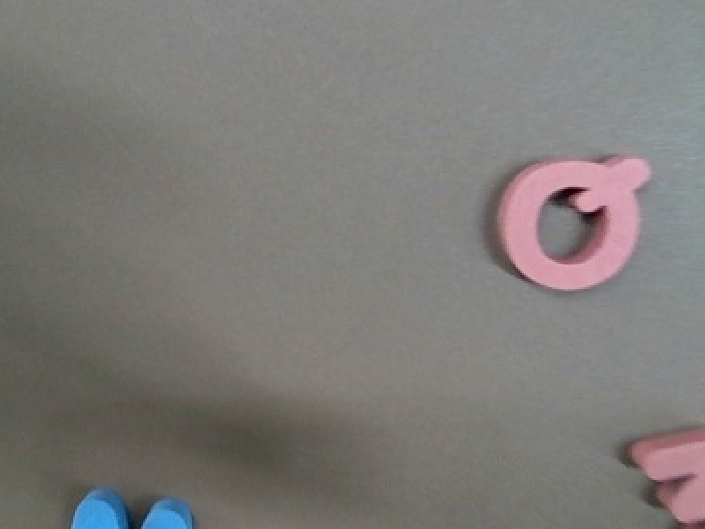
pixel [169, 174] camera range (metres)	0.195
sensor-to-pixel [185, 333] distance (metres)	0.201
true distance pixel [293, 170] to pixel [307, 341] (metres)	0.045
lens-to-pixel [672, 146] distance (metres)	0.196
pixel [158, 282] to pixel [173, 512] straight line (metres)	0.063
